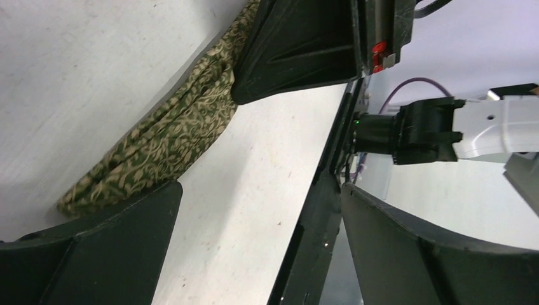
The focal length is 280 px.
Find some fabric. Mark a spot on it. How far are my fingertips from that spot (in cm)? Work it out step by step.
Where the fingertips would meet: pixel (258, 187), depth ≈ 14.9 cm
Fabric: pixel (157, 150), depth ≈ 13.9 cm
Ahead = object depth - fingertip depth = 13.9 - 14.9 = -1.0 cm
Right of the fingertips ≈ -5.1 cm
Down from the fingertips ≈ -1.9 cm
Total distance = √(ahead² + right² + down²) = √((-1.0)² + (-5.1)² + (-1.9)²) = 5.5 cm
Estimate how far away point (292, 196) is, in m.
0.30
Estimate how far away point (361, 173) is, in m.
0.54
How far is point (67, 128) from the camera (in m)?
0.11
